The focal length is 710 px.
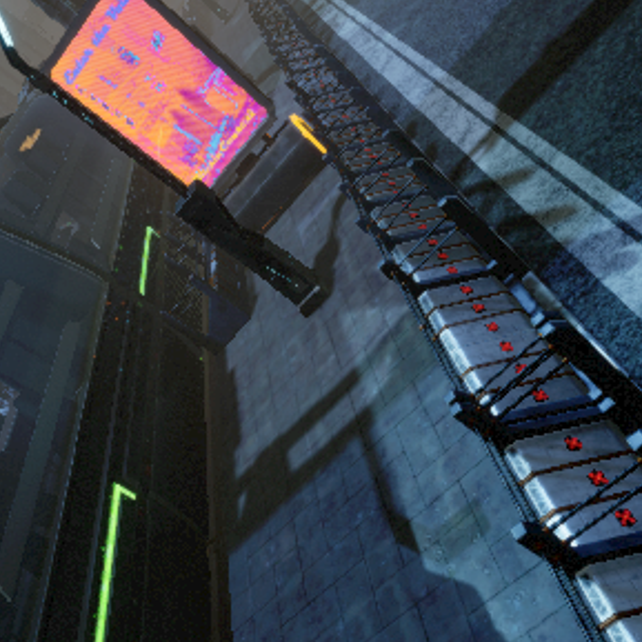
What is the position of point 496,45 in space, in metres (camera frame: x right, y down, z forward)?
(2.64, -4.09, 11.25)

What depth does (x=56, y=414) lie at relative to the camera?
9.04 meters

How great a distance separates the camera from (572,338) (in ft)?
15.9

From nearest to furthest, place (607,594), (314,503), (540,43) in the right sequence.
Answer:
(607,594)
(314,503)
(540,43)

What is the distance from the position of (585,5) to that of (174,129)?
1635 centimetres

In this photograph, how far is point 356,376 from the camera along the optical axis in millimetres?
8863

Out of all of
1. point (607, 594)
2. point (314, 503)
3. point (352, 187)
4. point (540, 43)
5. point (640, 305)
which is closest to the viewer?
point (607, 594)

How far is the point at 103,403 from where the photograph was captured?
9.62m

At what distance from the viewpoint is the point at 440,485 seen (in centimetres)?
663

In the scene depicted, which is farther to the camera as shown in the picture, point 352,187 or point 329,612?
point 352,187

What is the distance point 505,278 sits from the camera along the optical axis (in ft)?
24.4

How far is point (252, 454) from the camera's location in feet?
32.0

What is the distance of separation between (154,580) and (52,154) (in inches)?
460

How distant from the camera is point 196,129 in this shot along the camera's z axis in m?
19.3

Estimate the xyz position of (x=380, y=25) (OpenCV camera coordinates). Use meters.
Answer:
(1.30, -6.41, 16.42)

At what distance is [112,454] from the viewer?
29.0 feet

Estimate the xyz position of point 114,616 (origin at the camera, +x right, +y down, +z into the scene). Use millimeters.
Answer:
(-2107, 3025, 6935)

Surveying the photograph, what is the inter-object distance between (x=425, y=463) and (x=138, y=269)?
8331mm

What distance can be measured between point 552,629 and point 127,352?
25.8ft

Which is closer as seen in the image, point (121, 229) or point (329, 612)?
point (329, 612)

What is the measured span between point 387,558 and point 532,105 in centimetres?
607

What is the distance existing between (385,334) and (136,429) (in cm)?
368

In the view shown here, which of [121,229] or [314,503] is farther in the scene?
[121,229]
